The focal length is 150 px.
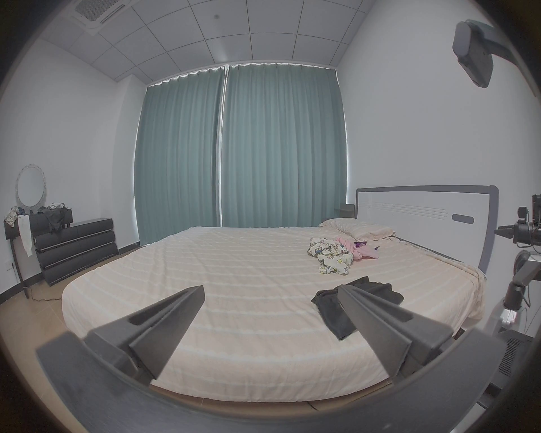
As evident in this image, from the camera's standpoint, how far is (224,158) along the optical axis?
1.848 meters

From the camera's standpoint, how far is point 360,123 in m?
1.428

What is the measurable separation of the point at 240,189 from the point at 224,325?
1.735m

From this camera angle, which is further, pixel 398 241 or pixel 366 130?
pixel 366 130

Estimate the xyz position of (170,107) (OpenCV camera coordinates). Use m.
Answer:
(-1.573, -1.734, 1.690)

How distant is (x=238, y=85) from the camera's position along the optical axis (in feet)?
5.569

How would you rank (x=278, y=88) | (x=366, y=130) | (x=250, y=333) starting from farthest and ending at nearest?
(x=278, y=88) > (x=366, y=130) > (x=250, y=333)

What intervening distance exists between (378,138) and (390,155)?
27.4cm

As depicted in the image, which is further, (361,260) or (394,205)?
(394,205)

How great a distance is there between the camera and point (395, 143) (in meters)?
0.958

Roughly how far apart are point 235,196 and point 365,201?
160.7 centimetres

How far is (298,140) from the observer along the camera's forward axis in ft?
6.029

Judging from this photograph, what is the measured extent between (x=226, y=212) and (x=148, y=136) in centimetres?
184.8

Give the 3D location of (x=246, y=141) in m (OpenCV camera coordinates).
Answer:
(-0.313, -1.007, 1.827)

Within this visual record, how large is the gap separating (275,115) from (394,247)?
6.736 ft

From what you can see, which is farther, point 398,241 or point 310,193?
point 310,193

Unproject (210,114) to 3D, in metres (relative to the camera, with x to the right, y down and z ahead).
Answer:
(-0.865, -1.470, 1.749)

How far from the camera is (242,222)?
198.2cm

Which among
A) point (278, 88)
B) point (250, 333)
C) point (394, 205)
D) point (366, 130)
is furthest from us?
point (278, 88)

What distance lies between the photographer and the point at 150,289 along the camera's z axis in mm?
432

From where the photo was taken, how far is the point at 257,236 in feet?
4.126

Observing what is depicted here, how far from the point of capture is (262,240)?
1152 millimetres

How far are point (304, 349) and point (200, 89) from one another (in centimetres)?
292.1
